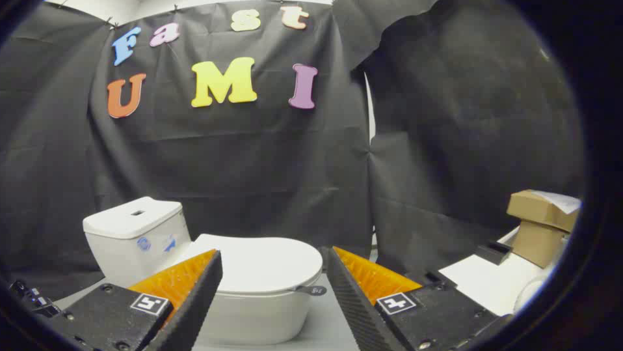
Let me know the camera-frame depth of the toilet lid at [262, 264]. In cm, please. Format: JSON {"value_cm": 54.6}
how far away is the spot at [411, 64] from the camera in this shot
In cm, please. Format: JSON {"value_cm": 59.6}
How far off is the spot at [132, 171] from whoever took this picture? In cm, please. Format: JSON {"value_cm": 98.7}
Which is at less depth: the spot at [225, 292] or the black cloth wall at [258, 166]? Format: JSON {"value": "spot at [225, 292]"}
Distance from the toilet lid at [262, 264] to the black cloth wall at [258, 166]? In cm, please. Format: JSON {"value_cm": 75.7}
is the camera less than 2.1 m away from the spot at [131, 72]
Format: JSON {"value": true}
